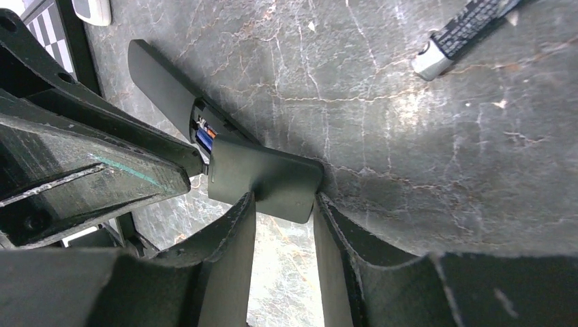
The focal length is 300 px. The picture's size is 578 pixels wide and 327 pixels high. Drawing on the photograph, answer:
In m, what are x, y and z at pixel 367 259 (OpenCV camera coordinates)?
(0.019, 0.022, 0.069)

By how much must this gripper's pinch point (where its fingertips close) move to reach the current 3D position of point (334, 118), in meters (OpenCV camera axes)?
(0.023, -0.037, -0.016)

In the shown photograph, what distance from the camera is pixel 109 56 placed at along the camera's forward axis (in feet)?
0.989

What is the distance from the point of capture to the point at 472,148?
99 mm

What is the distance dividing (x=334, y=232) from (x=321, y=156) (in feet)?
0.191

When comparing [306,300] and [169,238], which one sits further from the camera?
[169,238]

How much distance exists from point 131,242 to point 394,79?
0.422 m

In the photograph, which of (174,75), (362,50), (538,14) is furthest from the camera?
(174,75)

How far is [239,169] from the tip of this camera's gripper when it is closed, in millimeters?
28

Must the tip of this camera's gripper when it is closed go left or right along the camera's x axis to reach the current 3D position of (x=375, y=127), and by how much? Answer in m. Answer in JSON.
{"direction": "right", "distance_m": 0.038}

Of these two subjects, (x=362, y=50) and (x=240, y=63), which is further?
(x=240, y=63)

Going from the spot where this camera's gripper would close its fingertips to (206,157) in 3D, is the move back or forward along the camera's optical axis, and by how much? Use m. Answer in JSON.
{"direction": "forward", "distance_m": 0.069}

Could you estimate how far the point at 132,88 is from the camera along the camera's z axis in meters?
0.282

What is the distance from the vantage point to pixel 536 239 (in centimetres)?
9.3

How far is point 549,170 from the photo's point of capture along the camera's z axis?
86 millimetres

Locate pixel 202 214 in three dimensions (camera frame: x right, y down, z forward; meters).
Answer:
(-0.073, 0.043, 0.253)

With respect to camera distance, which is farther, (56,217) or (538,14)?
(56,217)

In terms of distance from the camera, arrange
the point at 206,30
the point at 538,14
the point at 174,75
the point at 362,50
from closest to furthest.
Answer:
the point at 538,14 → the point at 362,50 → the point at 206,30 → the point at 174,75

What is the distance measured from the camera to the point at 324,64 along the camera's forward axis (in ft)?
0.423

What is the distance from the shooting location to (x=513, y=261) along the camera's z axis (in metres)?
0.034

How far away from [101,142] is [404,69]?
124 mm

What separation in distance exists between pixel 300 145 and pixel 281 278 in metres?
0.099

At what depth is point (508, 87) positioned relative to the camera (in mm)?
87

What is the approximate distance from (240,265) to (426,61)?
0.089m

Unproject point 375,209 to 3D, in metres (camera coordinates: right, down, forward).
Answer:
(0.039, 0.020, 0.132)

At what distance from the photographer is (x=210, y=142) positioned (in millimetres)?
191

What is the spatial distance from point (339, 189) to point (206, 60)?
118 millimetres
